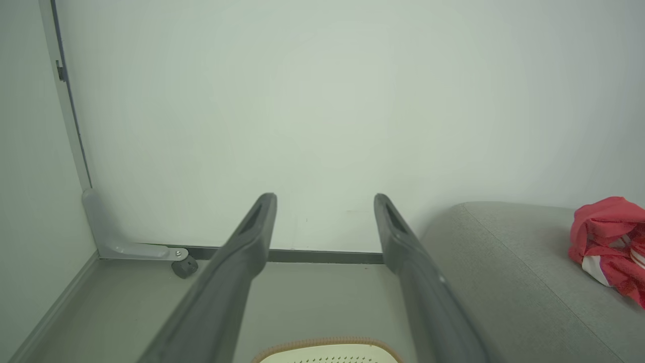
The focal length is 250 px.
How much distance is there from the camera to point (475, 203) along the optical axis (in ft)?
2.310

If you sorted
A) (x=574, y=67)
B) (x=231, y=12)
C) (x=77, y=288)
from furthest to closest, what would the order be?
(x=574, y=67) > (x=77, y=288) > (x=231, y=12)

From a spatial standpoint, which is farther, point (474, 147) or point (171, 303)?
point (474, 147)

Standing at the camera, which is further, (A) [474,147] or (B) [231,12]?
(A) [474,147]

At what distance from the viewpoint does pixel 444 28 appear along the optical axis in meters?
0.514

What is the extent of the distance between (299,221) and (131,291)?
18.46 inches

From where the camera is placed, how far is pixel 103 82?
466mm

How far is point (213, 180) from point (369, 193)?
42.5 cm

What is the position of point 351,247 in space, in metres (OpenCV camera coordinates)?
(0.092, 0.186, 0.814)

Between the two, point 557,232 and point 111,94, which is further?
point 557,232

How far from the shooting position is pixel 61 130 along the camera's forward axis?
44.5 centimetres

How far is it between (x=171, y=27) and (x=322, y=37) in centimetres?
29.1

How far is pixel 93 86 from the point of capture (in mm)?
466

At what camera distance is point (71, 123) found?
1.536 feet

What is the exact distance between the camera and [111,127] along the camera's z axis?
51.0cm

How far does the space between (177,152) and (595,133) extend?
1202 mm

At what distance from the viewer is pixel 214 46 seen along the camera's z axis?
0.470 meters

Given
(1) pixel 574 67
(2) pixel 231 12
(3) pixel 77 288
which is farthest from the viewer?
(1) pixel 574 67

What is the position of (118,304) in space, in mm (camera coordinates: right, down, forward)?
(-497, 274, 562)

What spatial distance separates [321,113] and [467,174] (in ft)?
1.578

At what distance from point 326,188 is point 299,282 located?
306 mm

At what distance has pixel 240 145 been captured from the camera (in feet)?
1.903

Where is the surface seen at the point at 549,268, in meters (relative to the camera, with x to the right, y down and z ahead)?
(0.464, 0.159, 0.480)
